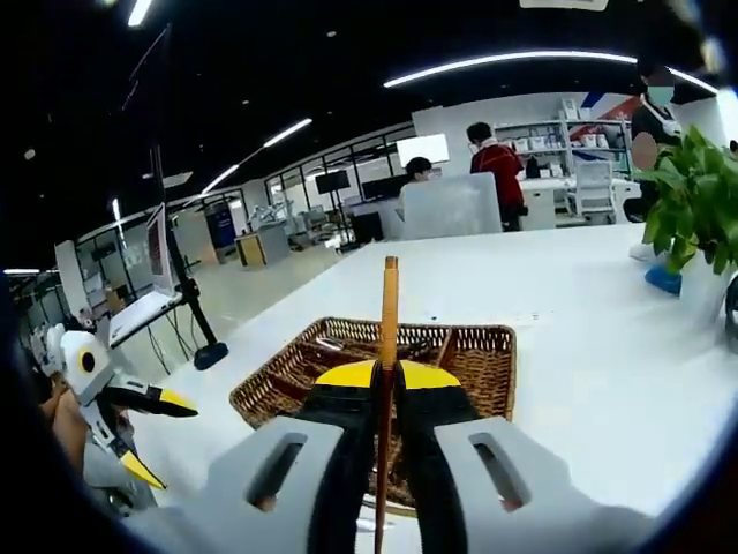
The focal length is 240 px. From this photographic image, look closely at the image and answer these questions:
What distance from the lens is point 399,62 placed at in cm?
279.3

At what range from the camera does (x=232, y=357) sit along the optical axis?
0.449 m

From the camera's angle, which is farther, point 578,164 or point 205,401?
point 578,164

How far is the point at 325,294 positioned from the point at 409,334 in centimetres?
38.6

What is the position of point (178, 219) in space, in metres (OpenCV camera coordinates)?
(-5.097, -0.940, 4.469)

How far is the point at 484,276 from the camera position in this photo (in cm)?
58.1

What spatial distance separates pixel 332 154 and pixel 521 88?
4.633 m

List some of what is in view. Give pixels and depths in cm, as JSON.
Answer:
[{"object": "wooden-handled utensil", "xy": [389, 317], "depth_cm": 10.7}]

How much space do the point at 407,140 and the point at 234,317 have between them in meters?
3.026

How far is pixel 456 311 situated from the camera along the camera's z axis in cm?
47.0

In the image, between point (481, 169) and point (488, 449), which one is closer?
point (488, 449)

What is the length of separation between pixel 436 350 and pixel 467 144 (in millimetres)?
5112

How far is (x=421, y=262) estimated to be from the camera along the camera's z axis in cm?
79.8

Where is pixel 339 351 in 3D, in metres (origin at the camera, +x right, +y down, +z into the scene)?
(-0.066, 0.144, 0.353)

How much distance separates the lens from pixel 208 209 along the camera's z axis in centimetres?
506.8

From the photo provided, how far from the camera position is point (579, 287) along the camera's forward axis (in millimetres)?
394

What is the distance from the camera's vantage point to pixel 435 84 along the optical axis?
3631 millimetres

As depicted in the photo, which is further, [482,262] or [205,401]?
[482,262]
